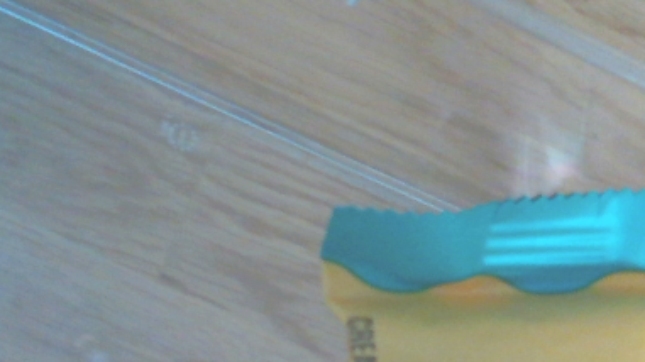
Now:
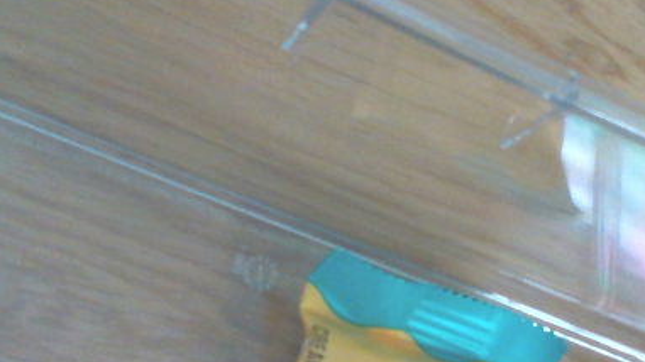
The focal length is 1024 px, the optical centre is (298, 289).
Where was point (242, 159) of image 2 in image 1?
[173, 48]
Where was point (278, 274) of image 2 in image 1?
[198, 139]
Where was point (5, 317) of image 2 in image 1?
out of view
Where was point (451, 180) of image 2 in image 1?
[350, 77]
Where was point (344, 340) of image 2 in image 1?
moved
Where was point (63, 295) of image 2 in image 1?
[20, 141]
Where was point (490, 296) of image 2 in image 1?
[380, 173]
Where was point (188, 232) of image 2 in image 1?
[125, 101]
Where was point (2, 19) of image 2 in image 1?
out of view
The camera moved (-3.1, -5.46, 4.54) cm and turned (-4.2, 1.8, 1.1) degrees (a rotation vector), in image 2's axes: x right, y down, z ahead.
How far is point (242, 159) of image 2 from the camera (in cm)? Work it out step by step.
In image 1: (173, 48)
Lens distortion: small
Corrected for the turn = (173, 48) rotated by (4.2, -1.8, -1.1) degrees = (132, -31)
Parallax in y = -31 - 159 = -190 px
Pixels from centre = -31 - 289 = -320 px
Depth = (focal length * move down - pixels from centre * move ahead) / parallax = (1024 * (-5.46) - (-320) * 4.54) / (-190) = (-5591.04 - (-1452.8)) / (-190) = -4138.24 / (-190) = 21.8 cm
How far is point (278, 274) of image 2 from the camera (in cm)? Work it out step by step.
In image 1: (198, 139)
Lens distortion: small
Corrected for the turn = (198, 139) rotated by (4.2, -1.8, -1.1) degrees = (160, 63)
Parallax in y = 63 - 274 = -211 px
Pixels from centre = 63 - 289 = -226 px
Depth = (focal length * move down - pixels from centre * move ahead) / parallax = (1024 * (-5.46) - (-226) * 4.54) / (-211) = (-5591.04 - (-1026.04)) / (-211) = -4565 / (-211) = 21.6 cm
